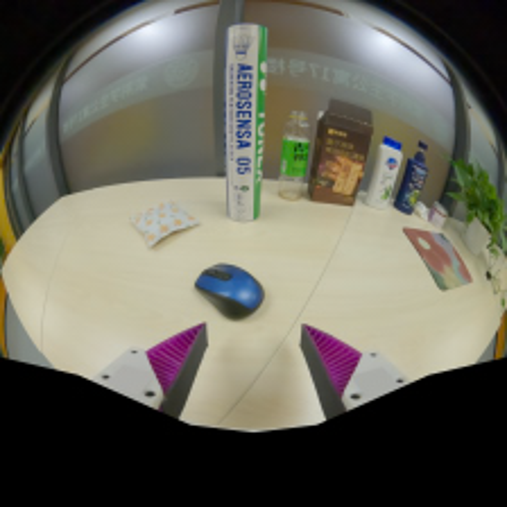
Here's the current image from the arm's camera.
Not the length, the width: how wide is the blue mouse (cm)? 5.4 centimetres
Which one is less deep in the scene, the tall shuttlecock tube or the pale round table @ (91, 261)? The tall shuttlecock tube is the nearer one.
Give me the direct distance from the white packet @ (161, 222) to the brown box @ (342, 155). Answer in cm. Looks like 39.5 centimetres.
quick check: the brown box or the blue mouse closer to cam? the blue mouse
